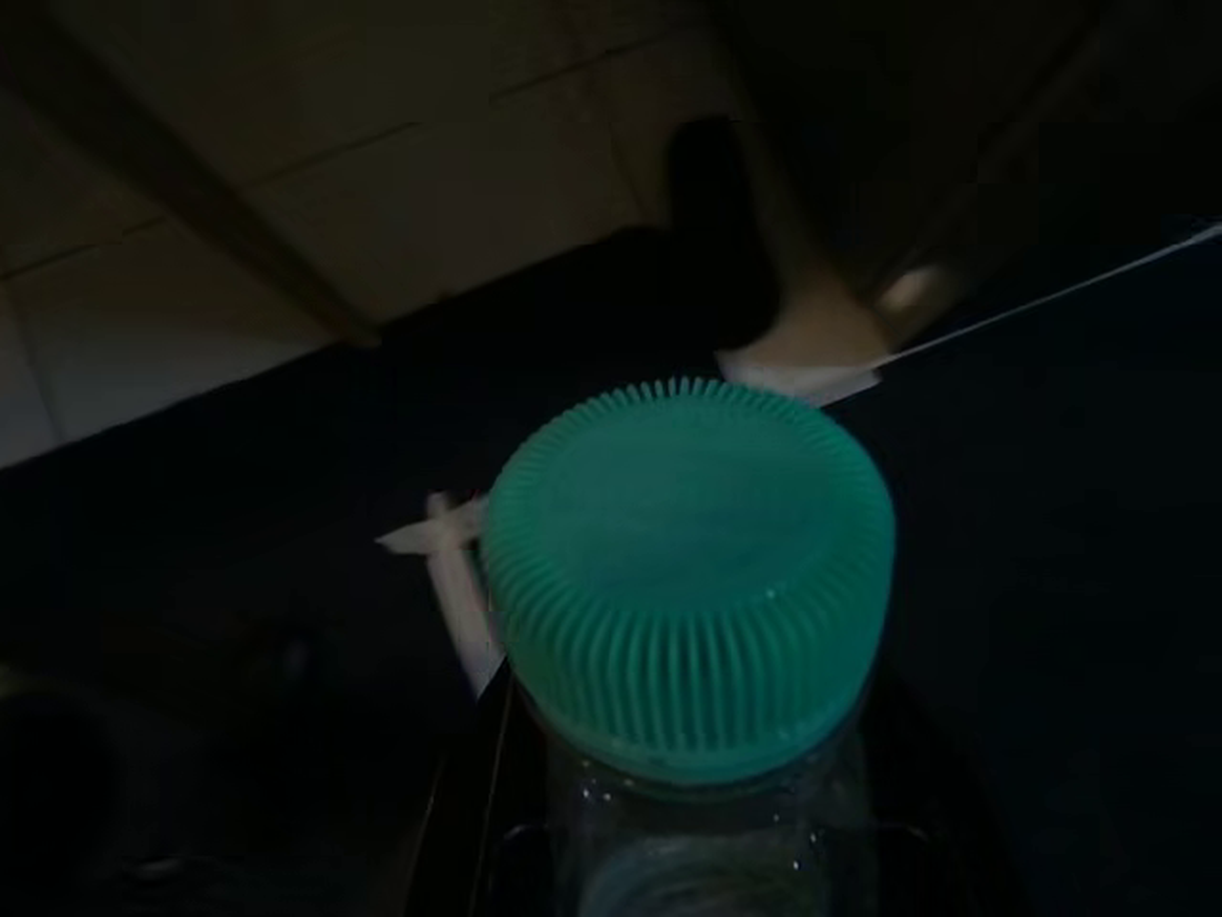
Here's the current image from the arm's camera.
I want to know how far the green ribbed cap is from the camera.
6.6 centimeters
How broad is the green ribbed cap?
3.6 centimeters
